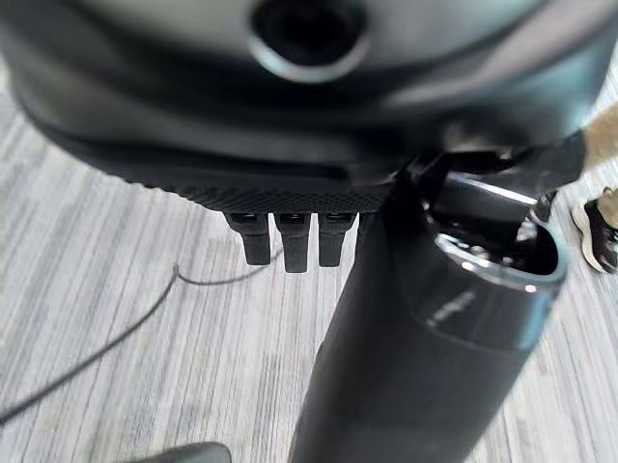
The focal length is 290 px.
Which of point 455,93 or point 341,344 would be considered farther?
point 341,344

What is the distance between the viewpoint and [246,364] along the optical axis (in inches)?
25.20

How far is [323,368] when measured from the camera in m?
0.090

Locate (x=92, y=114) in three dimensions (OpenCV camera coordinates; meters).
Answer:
(-0.041, -0.023, 0.052)

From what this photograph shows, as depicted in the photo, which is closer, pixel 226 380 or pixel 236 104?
pixel 236 104

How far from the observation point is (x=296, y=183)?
0.066 meters

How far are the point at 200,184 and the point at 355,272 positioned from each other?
1.75 inches

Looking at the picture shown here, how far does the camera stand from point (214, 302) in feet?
2.245

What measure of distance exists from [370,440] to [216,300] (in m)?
0.664

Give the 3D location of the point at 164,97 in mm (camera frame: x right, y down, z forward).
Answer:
(-27, -25, 50)

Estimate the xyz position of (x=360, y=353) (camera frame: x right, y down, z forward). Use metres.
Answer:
(0.010, 0.028, 0.075)

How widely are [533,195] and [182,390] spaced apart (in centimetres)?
71.0

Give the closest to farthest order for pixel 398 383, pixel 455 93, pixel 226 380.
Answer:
pixel 455 93
pixel 398 383
pixel 226 380

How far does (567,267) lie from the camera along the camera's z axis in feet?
0.197

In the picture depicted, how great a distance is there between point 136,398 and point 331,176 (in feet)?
2.347

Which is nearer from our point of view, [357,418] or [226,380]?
[357,418]

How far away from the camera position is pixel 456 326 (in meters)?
0.060

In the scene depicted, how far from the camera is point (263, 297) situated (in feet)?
2.317

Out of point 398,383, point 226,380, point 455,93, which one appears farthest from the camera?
point 226,380

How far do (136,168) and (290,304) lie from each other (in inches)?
26.22

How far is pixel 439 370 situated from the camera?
0.212 feet

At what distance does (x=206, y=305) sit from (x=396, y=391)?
0.680m

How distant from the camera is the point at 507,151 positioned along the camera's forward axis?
5.9 cm
